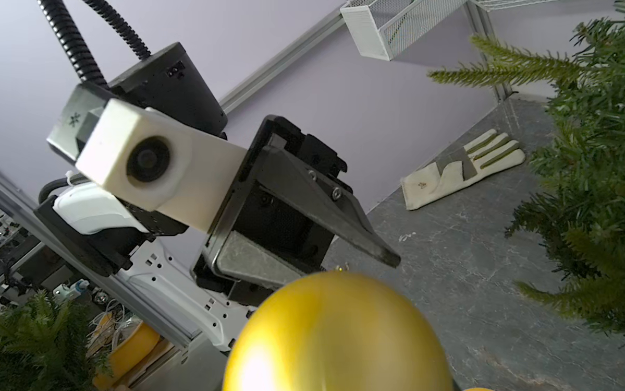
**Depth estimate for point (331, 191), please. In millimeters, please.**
187 millimeters

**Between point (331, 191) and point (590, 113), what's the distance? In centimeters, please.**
19.8 centimeters

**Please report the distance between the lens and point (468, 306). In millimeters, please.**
523 millimeters

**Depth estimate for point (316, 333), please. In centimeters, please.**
7.1 centimeters

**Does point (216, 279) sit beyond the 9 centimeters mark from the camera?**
yes

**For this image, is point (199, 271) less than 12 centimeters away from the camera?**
no

